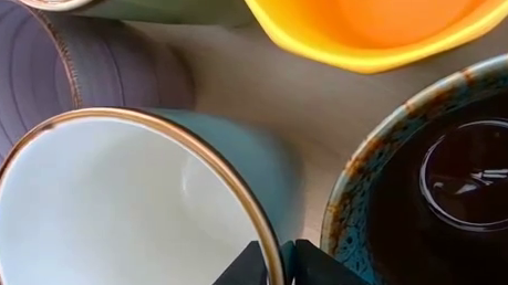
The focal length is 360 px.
Query: Which direction, left or right, aligns the end effector with the dark brown mug at pixel (462, 180)?
a: left
b: right
Result: b
Query: how much further forward from the gripper tips to the orange mug at pixel (373, 23)
a: 99 mm
b: 166 mm
Result: a
Query: How far does the dark brown mug at pixel (462, 180) lie from the point of view of this shot?
a: 666 mm
b: 88 mm
c: 173 mm
d: 339 mm
Result: c
Query: Horizontal alignment with the orange mug at pixel (373, 23) requires moving which way, left or right?
a: left
b: right
Result: b
